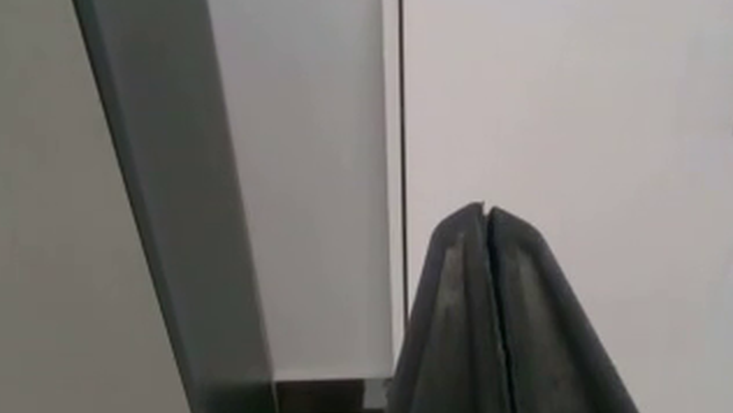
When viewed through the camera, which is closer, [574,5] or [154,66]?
[574,5]

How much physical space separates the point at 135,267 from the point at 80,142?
0.106 m

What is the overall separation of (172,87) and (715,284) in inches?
17.79

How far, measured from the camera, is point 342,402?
3.376 ft

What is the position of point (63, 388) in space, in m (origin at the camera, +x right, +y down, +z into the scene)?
(-0.252, 0.153, 0.641)

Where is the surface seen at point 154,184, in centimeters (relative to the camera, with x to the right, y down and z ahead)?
(-15.1, -1.5, 55.9)

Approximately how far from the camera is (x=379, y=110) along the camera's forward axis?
0.789 m

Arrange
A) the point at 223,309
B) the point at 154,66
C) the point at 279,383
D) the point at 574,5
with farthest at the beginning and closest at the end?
the point at 279,383 → the point at 223,309 → the point at 154,66 → the point at 574,5

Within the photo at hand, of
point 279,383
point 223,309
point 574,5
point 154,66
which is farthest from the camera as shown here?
point 279,383

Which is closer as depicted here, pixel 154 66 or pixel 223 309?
pixel 154 66

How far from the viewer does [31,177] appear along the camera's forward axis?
525mm

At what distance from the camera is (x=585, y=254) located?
0.556 meters

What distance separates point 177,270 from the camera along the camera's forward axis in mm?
603

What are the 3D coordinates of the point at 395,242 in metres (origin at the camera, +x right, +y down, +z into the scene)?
(0.021, 0.026, 0.544)

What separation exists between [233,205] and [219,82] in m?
0.126

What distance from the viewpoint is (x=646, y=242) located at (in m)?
0.550

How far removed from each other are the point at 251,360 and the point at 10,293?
0.335 metres

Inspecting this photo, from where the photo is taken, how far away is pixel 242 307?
83.6cm

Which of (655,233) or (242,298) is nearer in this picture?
(655,233)

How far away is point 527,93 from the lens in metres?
0.487

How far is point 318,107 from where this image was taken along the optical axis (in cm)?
78.9

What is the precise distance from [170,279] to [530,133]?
0.958ft

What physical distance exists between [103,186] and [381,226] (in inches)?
15.28
